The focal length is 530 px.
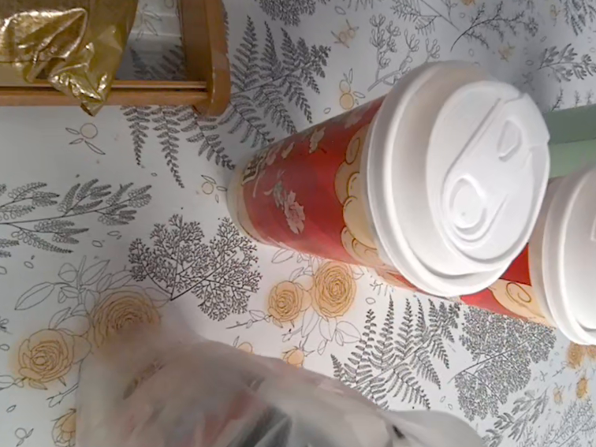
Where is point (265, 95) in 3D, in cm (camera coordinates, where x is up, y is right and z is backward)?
(7.9, -2.1, -35.7)

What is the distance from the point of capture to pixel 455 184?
19.7cm

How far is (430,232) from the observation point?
190mm

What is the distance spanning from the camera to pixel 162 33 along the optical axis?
0.311m

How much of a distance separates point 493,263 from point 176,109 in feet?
0.678

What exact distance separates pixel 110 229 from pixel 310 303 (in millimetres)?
143

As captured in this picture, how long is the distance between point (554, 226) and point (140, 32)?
241mm

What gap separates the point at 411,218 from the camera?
190 mm

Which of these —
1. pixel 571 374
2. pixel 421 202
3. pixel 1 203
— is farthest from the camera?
pixel 571 374

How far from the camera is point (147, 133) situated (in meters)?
0.316

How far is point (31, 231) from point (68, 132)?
0.053 metres

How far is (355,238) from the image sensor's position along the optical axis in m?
0.223

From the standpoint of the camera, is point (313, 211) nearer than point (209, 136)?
Yes

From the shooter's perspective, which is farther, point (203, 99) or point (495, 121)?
point (203, 99)

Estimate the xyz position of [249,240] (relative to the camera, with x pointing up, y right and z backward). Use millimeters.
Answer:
(-10, -31, -351)

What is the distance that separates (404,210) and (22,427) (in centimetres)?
22.7

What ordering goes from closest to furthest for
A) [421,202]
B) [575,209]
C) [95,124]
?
[421,202], [575,209], [95,124]

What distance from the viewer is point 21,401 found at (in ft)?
0.922

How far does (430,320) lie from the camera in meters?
0.439

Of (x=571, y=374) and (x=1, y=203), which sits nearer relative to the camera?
(x=1, y=203)

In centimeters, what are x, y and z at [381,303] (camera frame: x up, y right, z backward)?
(-5.9, 6.6, -41.0)

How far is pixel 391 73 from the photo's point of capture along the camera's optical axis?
1.369ft

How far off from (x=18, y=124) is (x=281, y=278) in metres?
0.177
